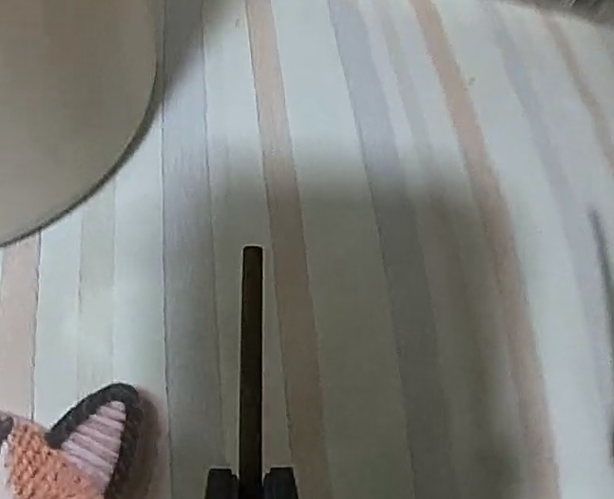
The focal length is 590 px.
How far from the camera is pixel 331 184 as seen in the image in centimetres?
24.6

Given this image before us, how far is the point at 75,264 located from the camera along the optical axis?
8.24 inches

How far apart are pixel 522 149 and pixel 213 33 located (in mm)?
162

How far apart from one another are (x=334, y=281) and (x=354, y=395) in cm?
4.5

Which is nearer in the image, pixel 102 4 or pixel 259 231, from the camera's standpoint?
pixel 102 4

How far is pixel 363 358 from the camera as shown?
217 mm

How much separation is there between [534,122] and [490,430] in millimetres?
165

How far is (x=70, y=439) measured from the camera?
0.587ft

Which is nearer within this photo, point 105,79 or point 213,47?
point 105,79

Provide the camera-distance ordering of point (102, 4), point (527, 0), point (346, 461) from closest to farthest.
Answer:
point (102, 4), point (346, 461), point (527, 0)

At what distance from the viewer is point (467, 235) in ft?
0.821

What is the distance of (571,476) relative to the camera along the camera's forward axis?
0.213 m

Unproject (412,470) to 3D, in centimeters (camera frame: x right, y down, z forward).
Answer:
(4.1, 8.1, 20.3)

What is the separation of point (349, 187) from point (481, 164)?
0.071 metres

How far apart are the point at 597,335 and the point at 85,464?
22.3 cm

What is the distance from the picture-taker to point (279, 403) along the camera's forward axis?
203 millimetres

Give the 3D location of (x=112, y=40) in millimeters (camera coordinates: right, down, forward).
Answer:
(-63, -72, 179)

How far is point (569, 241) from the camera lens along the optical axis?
262mm

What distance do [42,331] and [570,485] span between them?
221mm

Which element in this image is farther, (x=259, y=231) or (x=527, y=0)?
(x=527, y=0)

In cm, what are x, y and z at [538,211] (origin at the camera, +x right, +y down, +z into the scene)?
(11.2, -2.1, 26.5)

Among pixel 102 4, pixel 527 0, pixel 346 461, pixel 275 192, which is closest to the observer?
pixel 102 4

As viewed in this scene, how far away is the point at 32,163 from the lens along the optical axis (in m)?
0.178
